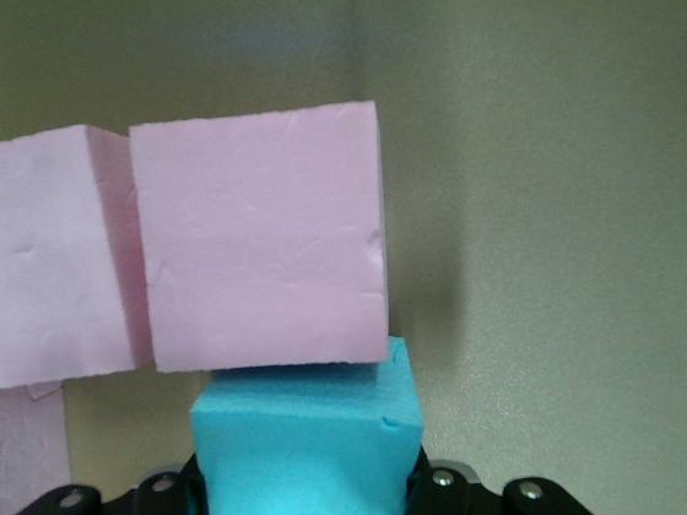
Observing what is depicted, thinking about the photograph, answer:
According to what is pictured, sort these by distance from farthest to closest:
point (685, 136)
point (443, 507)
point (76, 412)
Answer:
point (76, 412) > point (685, 136) > point (443, 507)

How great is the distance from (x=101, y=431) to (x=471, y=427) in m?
0.146

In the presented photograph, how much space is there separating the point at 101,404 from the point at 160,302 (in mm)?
98

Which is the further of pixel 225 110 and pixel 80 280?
pixel 225 110

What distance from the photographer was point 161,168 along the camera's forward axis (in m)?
0.114

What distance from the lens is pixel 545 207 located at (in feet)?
0.543

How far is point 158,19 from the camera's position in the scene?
0.171m

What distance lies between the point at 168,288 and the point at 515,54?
135mm

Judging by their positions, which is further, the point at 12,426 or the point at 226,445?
the point at 12,426

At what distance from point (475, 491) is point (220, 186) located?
9.4 cm

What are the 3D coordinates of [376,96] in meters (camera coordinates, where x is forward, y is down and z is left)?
(0.167, -0.057, -0.011)

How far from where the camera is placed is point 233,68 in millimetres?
171

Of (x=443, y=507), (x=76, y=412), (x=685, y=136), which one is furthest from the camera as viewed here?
(x=76, y=412)

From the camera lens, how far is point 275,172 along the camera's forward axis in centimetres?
11.2

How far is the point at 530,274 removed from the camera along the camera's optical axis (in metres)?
0.169

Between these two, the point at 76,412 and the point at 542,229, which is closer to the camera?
the point at 542,229

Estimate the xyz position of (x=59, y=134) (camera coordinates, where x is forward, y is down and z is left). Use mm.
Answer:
(116, -30, 69)

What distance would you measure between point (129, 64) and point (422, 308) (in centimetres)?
14.0

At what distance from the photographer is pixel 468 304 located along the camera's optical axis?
17.1 centimetres

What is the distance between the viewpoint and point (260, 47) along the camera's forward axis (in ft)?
0.555

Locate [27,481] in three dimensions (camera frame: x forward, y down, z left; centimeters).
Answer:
(16.9, 8.0, 11.3)

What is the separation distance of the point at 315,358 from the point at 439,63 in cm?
11.1

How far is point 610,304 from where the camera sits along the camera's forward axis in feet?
0.549
